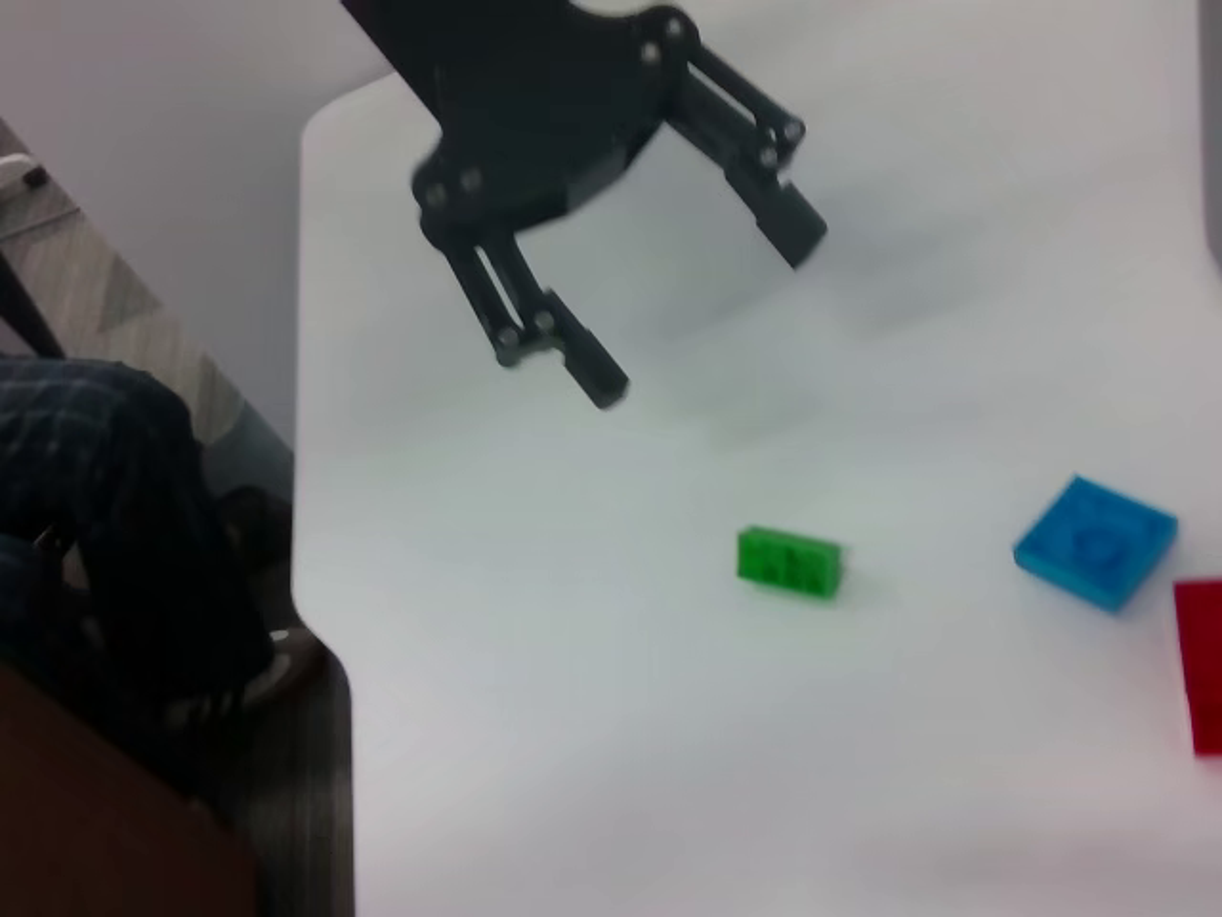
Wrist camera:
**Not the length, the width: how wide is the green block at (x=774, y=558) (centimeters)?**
1.6cm

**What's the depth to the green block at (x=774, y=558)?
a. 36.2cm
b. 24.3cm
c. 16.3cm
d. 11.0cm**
a. 36.2cm

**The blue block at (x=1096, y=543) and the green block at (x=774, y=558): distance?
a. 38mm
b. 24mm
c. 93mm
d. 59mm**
c. 93mm

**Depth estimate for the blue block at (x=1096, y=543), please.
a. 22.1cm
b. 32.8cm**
b. 32.8cm

